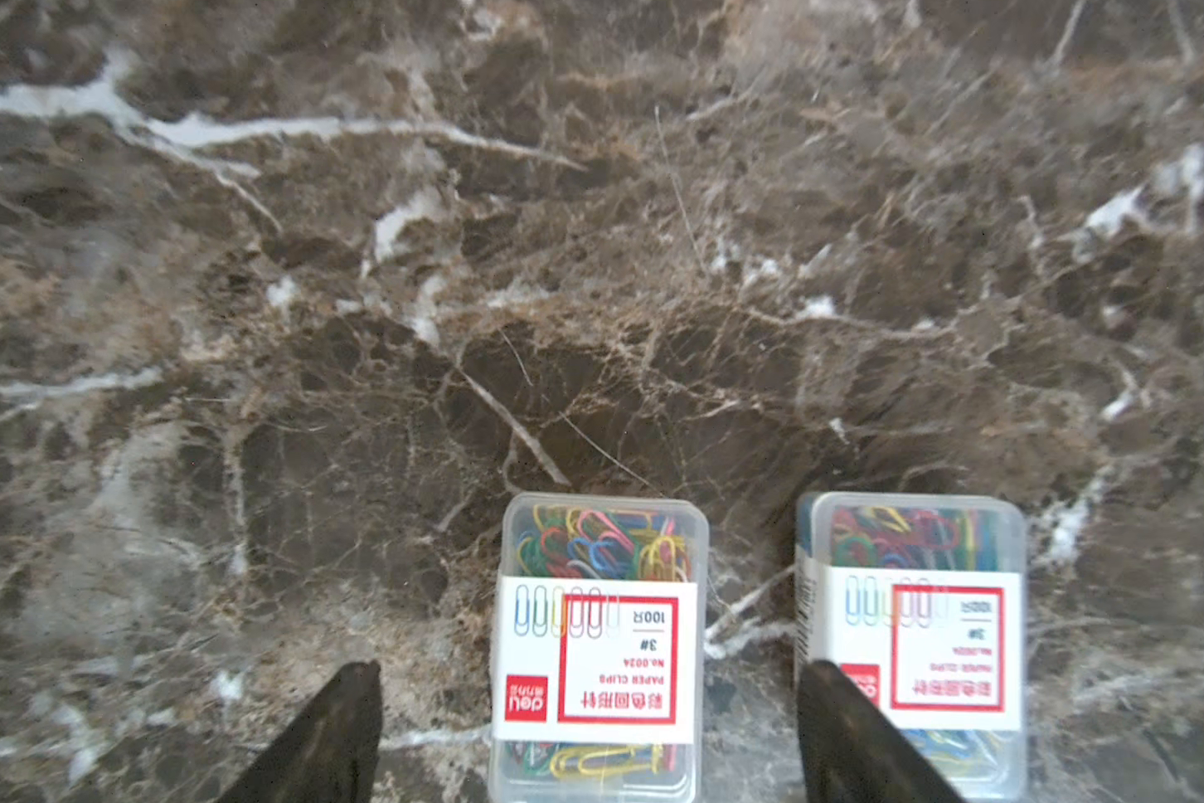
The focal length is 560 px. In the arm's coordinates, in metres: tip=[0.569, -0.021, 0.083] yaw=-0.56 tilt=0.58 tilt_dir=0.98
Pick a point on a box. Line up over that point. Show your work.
Box: pixel (606, 560)
Spot straight below the gripper: (583, 622)
Error right in the image: about 0.006 m
Error up in the image: about 0.013 m
Image right, in the arm's axes = (cos(yaw), sin(yaw)) = (cos(-0.56), sin(-0.56)) = (0.847, -0.531)
Image up, in the arm's axes = (-sin(yaw), cos(yaw)) = (0.531, 0.847)
Move = error right * image right + error up * image up = 0.006 * (0.847, -0.531) + 0.013 * (0.531, 0.847) = (0.012, 0.008) m
New position = tip + move = (0.569, -0.021) + (0.012, 0.008) = (0.581, -0.013) m
Length of the move = sqrt(0.012^2 + 0.008^2) = 0.014 m
Lined up already (within 0.02 m)? 0.014 < 0.02, so yes
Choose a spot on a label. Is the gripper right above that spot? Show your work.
Label: pixel (595, 643)
Spot straight below the gripper: (583, 622)
Error right in the image: about 0.003 m
Error up in the image: about -0.005 m
Image right, in the arm's axes = (cos(yaw), sin(yaw)) = (cos(-0.56), sin(-0.56)) = (0.847, -0.531)
Image up, in the arm's axes = (-sin(yaw), cos(yaw)) = (0.531, 0.847)
Move = error right * image right + error up * image up = 0.003 * (0.847, -0.531) + (-0.005) * (0.531, 0.847) = (0.000, -0.006) m
New position = tip + move = (0.569, -0.021) + (0.000, -0.006) = (0.569, -0.027) m
Length of the move = sqrt(0.000^2 + (-0.006)^2) = 0.006 m
Lined up (within 0.02 m)? 0.006 < 0.02, so yes
